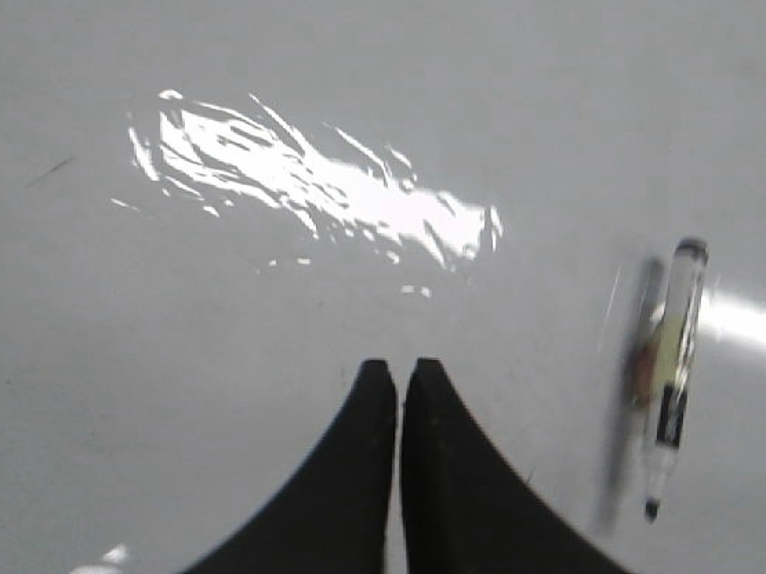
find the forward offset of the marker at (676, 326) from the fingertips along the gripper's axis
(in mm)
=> 182 millimeters.
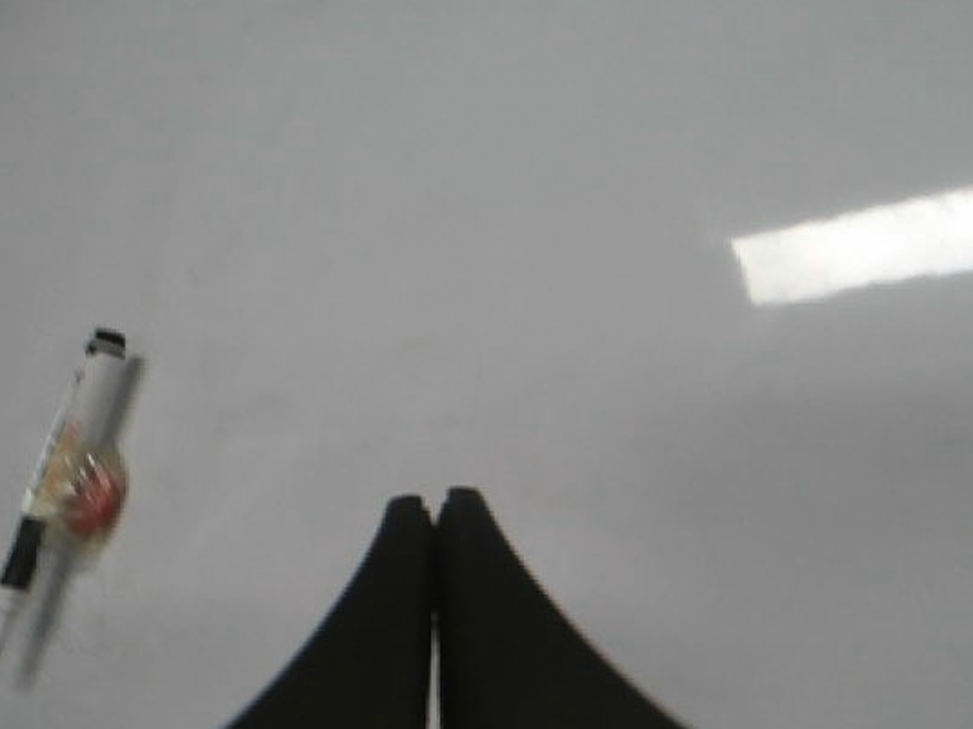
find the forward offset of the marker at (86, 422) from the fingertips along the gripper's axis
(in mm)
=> 243 millimeters.
